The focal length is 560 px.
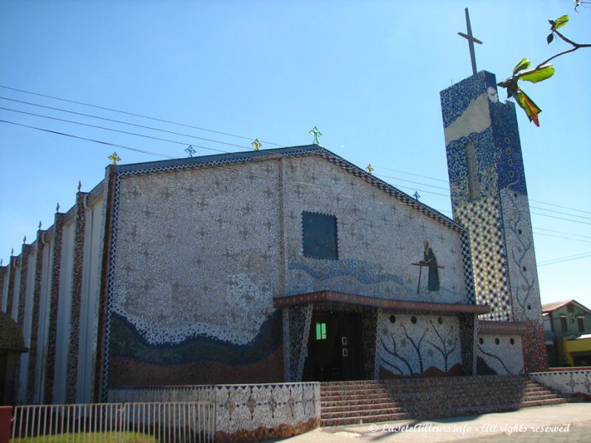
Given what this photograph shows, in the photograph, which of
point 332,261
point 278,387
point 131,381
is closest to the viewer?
point 278,387

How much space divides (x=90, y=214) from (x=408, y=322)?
393 inches

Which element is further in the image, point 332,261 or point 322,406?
point 332,261

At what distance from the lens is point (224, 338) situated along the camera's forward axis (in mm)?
14305

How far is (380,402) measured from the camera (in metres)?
13.1

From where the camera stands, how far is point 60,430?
9508 mm

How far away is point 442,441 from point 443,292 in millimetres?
10435

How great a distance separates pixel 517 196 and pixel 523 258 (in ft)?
7.98

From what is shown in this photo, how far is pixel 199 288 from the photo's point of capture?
14305 mm

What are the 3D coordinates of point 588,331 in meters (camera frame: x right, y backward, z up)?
(17.33, -33.34, -6.54)

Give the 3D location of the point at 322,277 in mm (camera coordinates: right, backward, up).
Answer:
(793, -16578, -1641)

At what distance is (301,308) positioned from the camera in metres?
15.0

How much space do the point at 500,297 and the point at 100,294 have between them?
1408cm

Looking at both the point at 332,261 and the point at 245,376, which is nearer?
the point at 245,376

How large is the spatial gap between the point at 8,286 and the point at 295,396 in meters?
16.6

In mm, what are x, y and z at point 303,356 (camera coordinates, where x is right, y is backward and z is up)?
(221, -14688, -3514)

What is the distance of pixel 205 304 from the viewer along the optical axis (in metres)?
14.3

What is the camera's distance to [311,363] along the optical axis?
16484 mm

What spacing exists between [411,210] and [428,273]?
226 cm

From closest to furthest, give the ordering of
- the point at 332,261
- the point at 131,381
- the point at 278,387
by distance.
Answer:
the point at 278,387, the point at 131,381, the point at 332,261

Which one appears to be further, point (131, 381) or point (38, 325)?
point (38, 325)

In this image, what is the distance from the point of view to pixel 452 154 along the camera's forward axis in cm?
2291

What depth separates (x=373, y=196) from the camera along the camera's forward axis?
18.7 m
